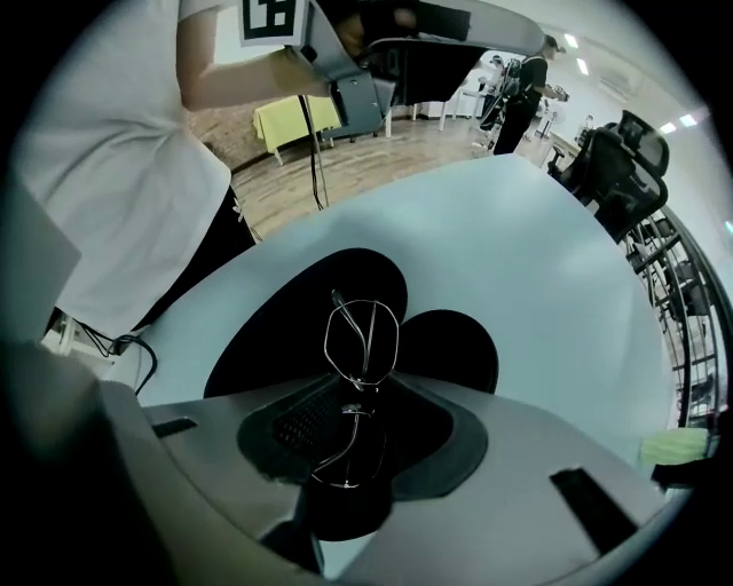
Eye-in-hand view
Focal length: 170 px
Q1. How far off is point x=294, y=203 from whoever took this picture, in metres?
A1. 1.19 m.

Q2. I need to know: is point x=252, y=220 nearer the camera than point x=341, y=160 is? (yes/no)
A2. Yes.

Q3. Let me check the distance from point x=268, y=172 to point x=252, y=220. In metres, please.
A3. 0.78 m.

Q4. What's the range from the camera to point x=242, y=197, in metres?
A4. 1.32 m.

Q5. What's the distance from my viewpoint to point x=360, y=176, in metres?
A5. 1.31 m.

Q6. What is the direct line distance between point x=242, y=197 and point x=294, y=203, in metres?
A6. 0.68 m.

